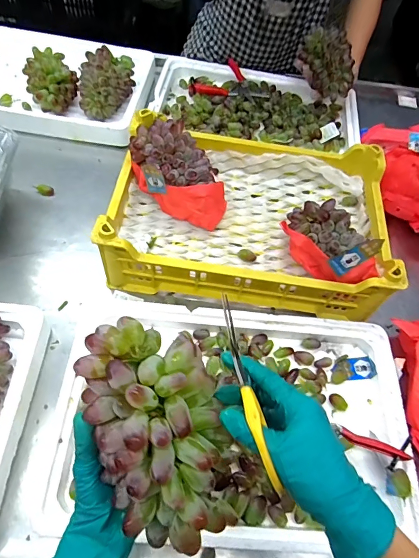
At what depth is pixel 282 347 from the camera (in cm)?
59.5

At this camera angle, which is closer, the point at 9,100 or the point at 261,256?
the point at 261,256

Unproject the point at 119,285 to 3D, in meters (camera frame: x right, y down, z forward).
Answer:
(-0.157, 0.011, 0.645)

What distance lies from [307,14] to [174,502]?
1085 millimetres

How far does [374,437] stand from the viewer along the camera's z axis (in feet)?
1.730

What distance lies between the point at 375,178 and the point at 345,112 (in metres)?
0.345

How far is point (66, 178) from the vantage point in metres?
0.780

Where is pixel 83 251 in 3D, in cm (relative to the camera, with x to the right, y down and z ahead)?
(-23.1, -5.0, 68.5)

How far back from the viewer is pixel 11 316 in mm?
552

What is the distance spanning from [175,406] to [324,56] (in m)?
0.888

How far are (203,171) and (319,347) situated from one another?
35.1cm

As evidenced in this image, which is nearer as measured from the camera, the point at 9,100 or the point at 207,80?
the point at 9,100

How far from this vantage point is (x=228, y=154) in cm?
74.2

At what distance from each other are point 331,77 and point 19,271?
784mm

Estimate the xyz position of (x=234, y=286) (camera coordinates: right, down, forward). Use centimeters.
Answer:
(4.0, 1.3, 60.8)

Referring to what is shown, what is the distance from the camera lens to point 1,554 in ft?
1.478

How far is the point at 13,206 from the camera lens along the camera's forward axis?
0.714 meters

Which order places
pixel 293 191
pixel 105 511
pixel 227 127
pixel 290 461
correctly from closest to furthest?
pixel 290 461 < pixel 105 511 < pixel 293 191 < pixel 227 127

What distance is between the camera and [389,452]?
1.625 ft

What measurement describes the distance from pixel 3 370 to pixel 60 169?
0.460 m

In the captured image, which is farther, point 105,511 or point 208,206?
point 208,206

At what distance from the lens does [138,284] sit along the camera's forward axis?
2.123 feet

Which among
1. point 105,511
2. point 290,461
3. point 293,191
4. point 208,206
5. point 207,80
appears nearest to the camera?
point 290,461
